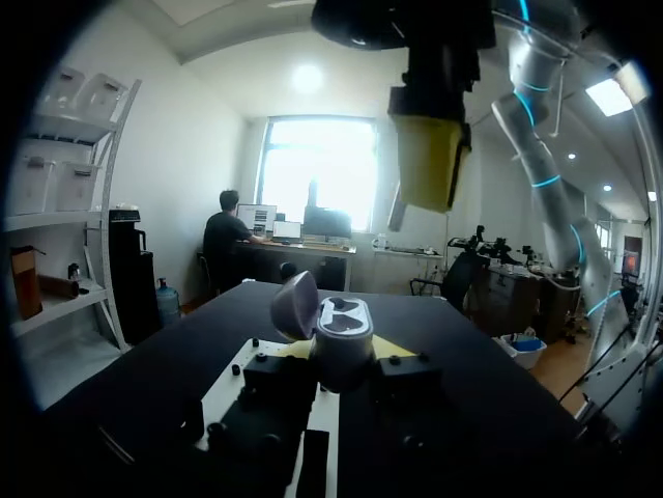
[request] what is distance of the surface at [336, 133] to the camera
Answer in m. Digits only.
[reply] 2.533
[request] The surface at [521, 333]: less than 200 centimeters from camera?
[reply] yes
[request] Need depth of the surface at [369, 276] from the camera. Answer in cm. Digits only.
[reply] 263.7
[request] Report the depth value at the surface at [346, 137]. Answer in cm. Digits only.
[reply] 252.9
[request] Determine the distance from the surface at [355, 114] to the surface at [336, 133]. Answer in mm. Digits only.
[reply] 369
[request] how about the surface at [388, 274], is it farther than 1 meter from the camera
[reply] yes
